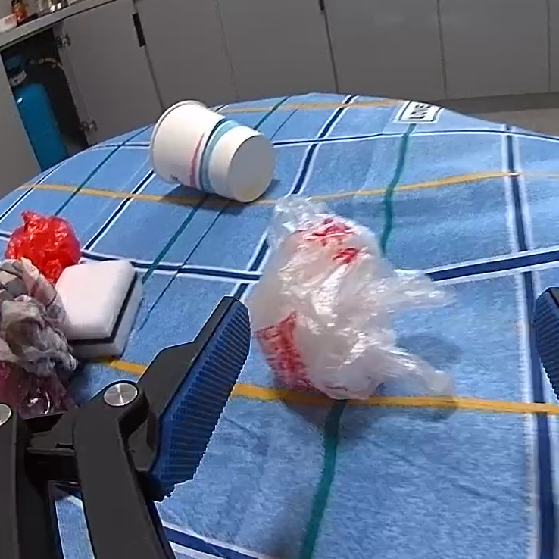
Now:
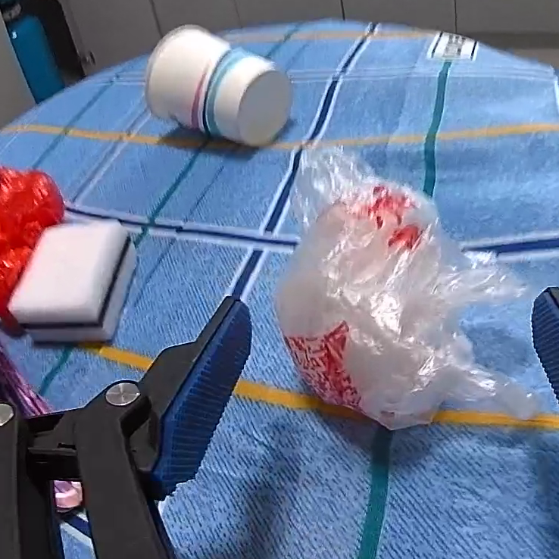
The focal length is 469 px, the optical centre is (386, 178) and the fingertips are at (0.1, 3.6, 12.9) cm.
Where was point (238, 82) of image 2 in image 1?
[228, 147]
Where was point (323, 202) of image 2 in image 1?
[288, 234]
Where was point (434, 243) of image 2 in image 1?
[367, 259]
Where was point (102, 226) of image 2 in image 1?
[114, 264]
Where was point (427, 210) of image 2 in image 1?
[366, 237]
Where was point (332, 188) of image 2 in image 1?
[297, 226]
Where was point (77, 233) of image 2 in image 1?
[92, 269]
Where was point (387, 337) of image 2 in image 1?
[324, 320]
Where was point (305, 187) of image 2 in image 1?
[278, 227]
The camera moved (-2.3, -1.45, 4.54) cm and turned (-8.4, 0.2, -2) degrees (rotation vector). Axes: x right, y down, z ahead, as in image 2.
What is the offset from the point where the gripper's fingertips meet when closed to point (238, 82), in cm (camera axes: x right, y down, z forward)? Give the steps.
In image 1: (228, 147)
Lens distortion: too large to triangulate
Estimated depth: about 26.1 cm
Right of the camera: about -8.6 cm
Down from the camera: about -5.6 cm
From the fingertips = (right, down, depth) - fingertips = (-8.6, -5.6, 26.1) - (0.1, 3.6, 12.9) = (-8.7, -9.2, 13.2) cm
If I closed now, would that point be between the fingertips? no
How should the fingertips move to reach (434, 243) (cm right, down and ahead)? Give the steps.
In image 1: (367, 259)
Lens distortion: small
Without the rotation = (367, 259) rotated by (8.4, -0.2, 2) degrees = (364, 189)
Disparity in x = 364 - 434 = -70 px
Pixels from centre = 364 - 386 = -22 px
Depth = (focal length * move right - pixels from centre * move ahead) / disparity = (469 * (-2.3) - (-22) * 4.54) / (-70) = (-1078.7 - (-99.88)) / (-70) = -978.82 / (-70) = 14.0 cm
Right of the camera = (x - centre x) * depth / focal length = (434 - 386) * 14.0 / 469 = 1.4 cm
Down from the camera = (y - centre y) * depth / focal length = (243 - 178) * 14.0 / 469 = 1.9 cm
From the fingertips = (right, down, depth) - fingertips = (1.4, 1.9, 14.0) - (0.1, 3.6, 12.9) = (1.3, -1.7, 1.1) cm
If I closed now, would that point be between the fingertips? maybe
